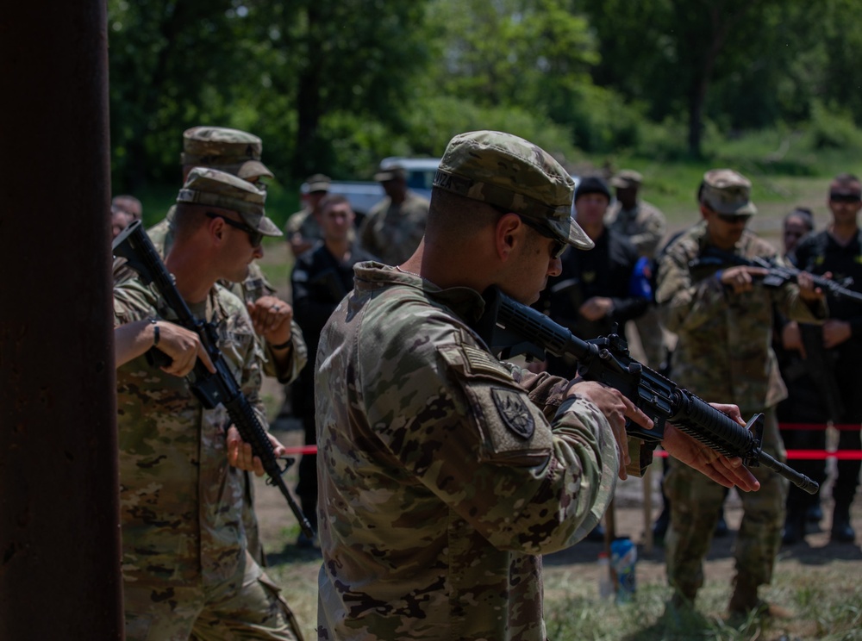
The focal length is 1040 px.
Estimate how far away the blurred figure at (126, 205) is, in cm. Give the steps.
Endpoints: (112, 197), (142, 214)
Real span ≈ 23.8 cm
Span in the image = sqrt((142 - 112)^2 + (214 - 197)^2) = 34 px
Depth = focal length * real span / span in the image = 1040 * 23.8 / 34 = 728.0 cm
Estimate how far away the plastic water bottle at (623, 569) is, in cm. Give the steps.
Endpoints: (623, 537), (623, 602)
Real span ≈ 36.7 cm
Span in the image = 602 - 537 = 65 px
Depth = focal length * real span / span in the image = 1040 * 36.7 / 65 = 587.2 cm
